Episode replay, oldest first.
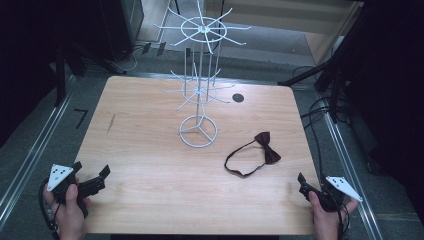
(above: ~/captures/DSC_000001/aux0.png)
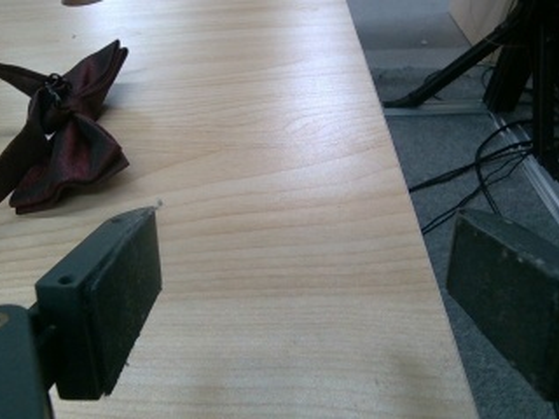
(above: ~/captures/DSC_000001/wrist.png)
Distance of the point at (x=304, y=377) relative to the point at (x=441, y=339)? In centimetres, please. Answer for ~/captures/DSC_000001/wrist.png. 5 cm.
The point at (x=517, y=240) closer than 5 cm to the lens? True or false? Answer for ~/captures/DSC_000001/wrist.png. False.
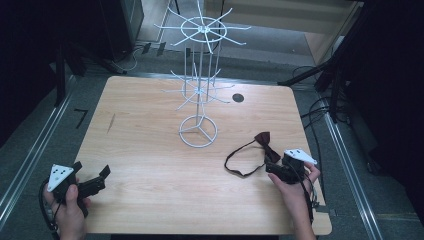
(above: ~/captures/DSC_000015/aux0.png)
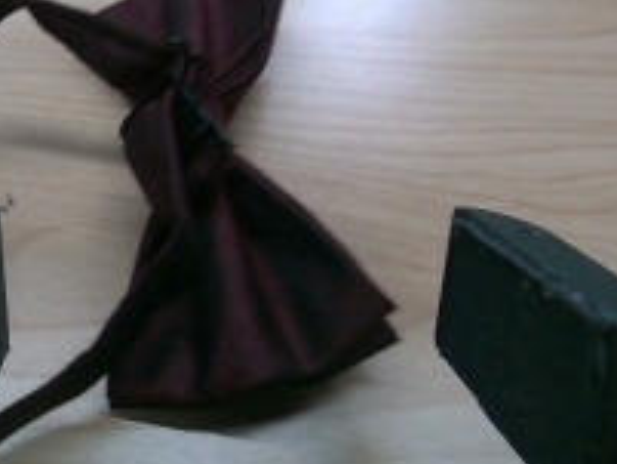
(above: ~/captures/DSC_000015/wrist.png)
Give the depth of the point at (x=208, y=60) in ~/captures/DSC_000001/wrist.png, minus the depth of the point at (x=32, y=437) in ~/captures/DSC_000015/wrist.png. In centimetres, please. 14 cm.
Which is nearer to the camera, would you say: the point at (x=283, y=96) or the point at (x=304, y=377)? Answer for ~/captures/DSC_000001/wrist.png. The point at (x=304, y=377).
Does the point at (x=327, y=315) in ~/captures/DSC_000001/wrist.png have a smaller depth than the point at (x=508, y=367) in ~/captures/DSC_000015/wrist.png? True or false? False.
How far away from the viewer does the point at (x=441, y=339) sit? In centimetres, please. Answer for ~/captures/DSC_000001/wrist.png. 12 cm.
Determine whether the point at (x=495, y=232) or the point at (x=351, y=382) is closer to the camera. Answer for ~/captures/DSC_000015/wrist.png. The point at (x=495, y=232).
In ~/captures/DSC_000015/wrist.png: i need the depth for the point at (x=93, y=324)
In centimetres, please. 14 cm.
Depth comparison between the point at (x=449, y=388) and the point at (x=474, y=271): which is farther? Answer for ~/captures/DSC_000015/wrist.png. The point at (x=449, y=388).
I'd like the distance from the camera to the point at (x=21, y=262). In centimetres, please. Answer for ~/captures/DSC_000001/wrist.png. 15 cm.
